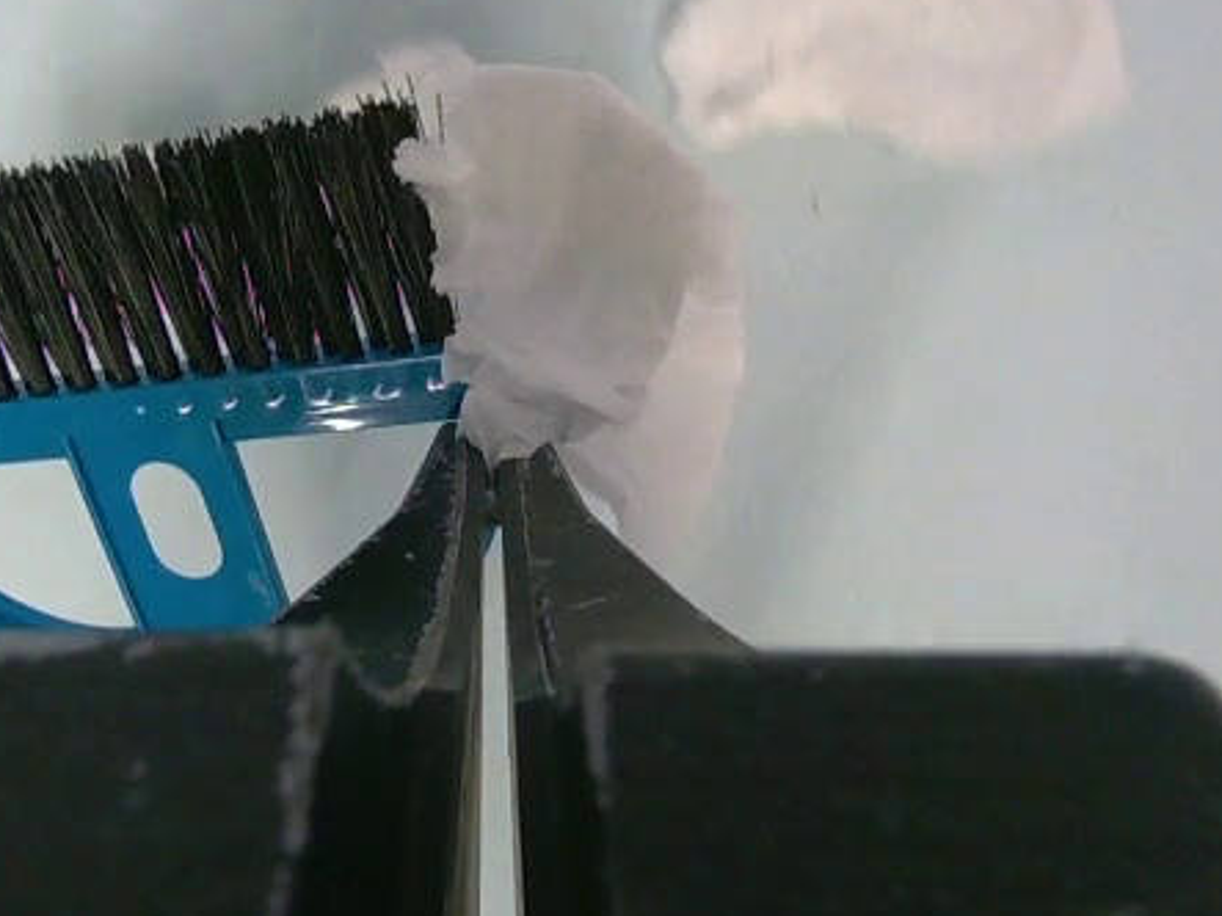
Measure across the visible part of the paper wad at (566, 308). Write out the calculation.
Physical size ≈ 4.1 cm
Endpoints: (447, 337), (739, 267)
Size in pixels = √((739 - 447)² + (337 - 267)²) = 300 px
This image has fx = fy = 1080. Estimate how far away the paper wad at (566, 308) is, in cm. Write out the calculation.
Distance from the camera = focal length · physical size / size in pixels = 1080 · 4.1 / 300 = 14.8 cm
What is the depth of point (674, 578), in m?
0.261
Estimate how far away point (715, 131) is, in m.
0.258
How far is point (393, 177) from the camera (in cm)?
13.7
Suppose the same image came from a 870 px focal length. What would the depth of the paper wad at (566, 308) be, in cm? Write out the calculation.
Distance from the camera = focal length · physical size / size in pixels = 870 · 4.1 / 300 = 11.9 cm
